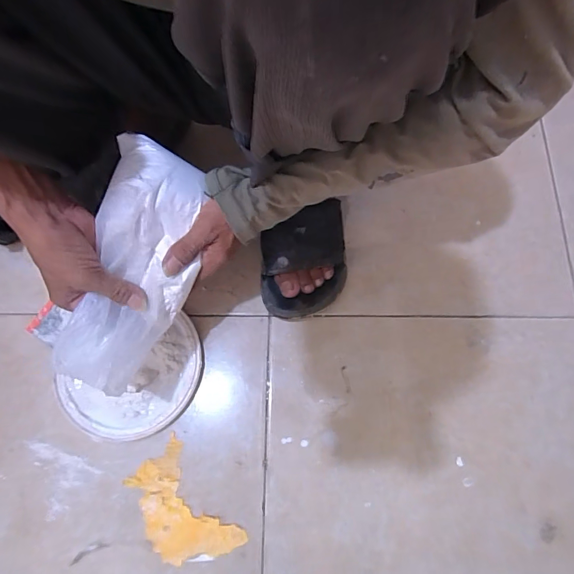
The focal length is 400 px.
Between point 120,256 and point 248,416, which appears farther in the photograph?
point 248,416

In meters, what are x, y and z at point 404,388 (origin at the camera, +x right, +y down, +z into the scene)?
(0.143, 0.124, 0.485)

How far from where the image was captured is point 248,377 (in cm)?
49.8

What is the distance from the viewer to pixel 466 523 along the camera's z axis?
446 mm

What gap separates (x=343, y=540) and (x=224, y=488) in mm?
144

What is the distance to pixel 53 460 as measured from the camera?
0.472 m

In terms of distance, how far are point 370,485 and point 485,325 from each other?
0.245 metres

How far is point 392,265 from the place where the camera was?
1.764 feet

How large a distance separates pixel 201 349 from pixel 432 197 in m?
0.380

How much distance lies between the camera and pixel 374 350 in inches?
19.61

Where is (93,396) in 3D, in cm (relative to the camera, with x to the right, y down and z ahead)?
(-23.4, 13.3, 48.1)

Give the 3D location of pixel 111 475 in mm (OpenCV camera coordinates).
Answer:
(-204, 219, 461)

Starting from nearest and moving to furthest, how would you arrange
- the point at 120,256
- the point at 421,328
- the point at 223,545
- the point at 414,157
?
the point at 414,157, the point at 120,256, the point at 223,545, the point at 421,328

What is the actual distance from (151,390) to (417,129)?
16.15 inches

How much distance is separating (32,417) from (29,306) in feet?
0.476

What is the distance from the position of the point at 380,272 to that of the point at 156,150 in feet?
1.028

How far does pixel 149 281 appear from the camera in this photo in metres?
0.400

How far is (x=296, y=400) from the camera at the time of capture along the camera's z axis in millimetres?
486

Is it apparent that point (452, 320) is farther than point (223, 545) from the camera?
Yes

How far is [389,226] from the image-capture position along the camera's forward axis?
55.0 cm

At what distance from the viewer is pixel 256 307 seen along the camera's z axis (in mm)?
524

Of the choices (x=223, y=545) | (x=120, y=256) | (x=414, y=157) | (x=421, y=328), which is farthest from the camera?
(x=421, y=328)
